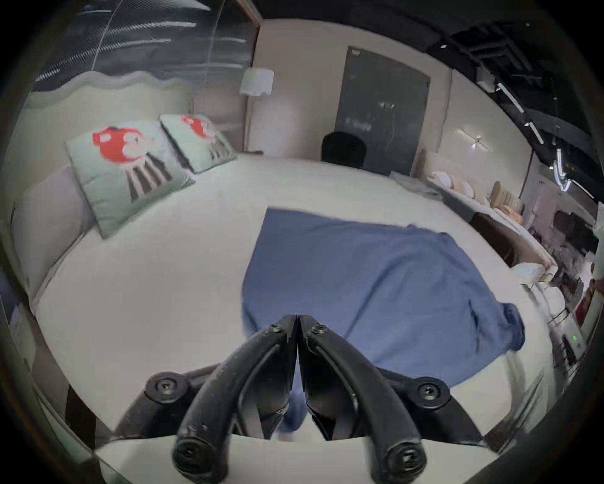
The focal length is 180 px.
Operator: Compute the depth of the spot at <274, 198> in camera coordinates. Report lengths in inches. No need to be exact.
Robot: Estimated at 21 in.
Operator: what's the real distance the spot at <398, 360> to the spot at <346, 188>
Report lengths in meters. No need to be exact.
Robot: My estimate is 0.68 m.
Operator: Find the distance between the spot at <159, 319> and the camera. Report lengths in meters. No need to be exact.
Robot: I'd say 0.18 m.
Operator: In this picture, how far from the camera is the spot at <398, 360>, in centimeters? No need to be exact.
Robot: Maybe 18 cm.
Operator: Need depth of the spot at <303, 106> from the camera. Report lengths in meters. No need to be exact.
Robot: 2.13 m from the camera.
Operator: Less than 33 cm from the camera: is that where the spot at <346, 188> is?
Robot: No
